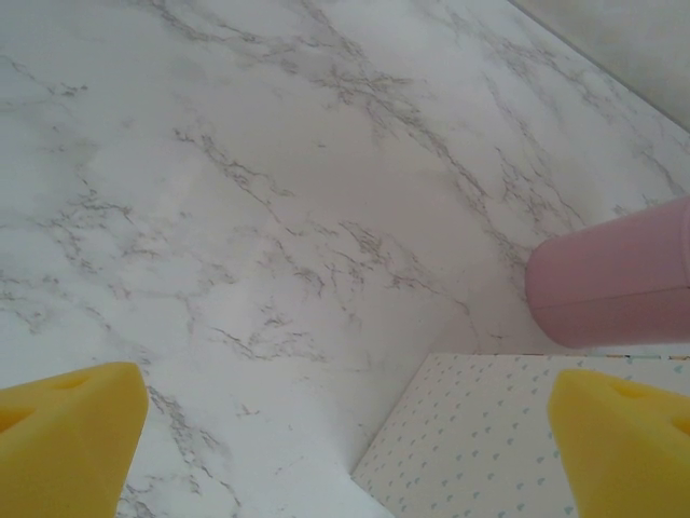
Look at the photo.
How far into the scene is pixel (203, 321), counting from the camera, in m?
0.283 meters

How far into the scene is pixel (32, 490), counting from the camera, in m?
0.064 meters

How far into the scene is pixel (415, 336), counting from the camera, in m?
0.334 meters

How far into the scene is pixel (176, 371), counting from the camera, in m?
0.271 meters

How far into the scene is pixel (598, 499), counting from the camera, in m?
0.077 meters

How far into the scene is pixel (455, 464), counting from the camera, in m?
0.219 meters

